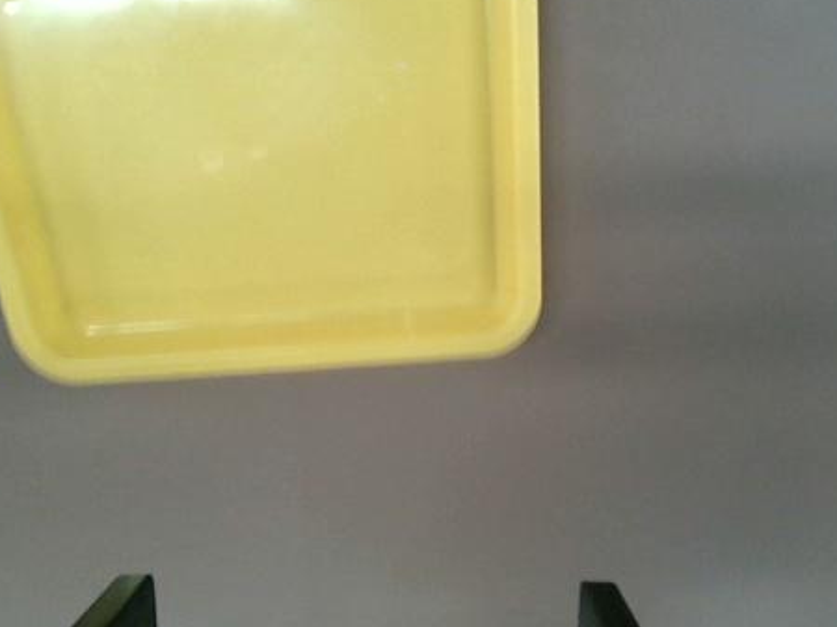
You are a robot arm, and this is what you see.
How far does the arm still need to advance before the fingertips are even with the yellow tray at x=240, y=116? I need it in centimetres. Format: JSON

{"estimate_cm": 29.2}

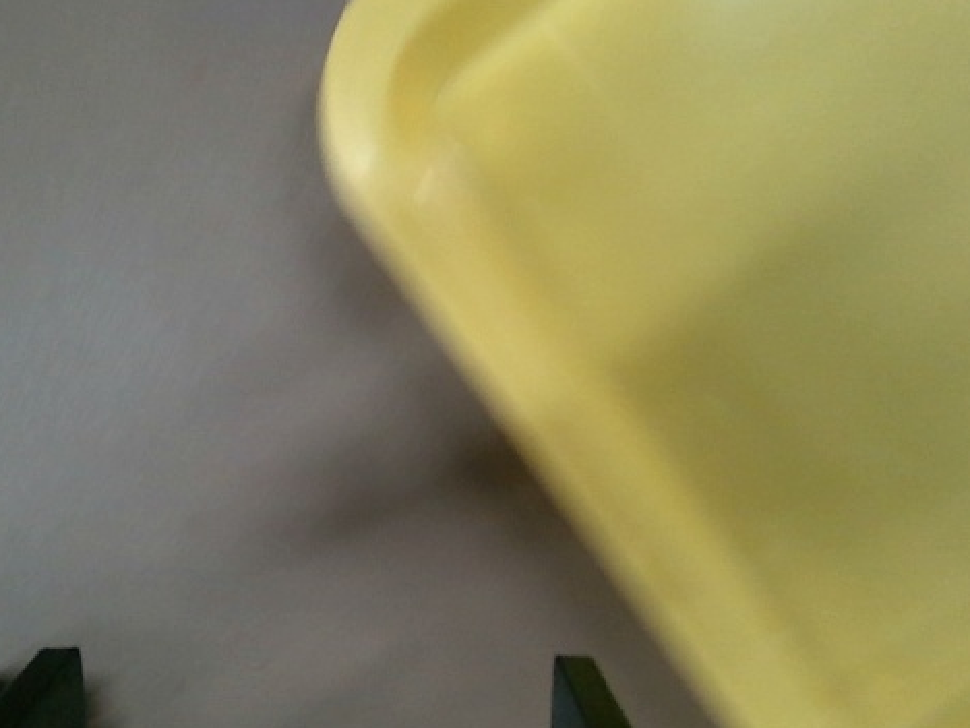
How far does the arm still need to advance before the fingertips are even with the yellow tray at x=683, y=143? I need it in centimetres. Format: JSON

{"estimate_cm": 4.9}

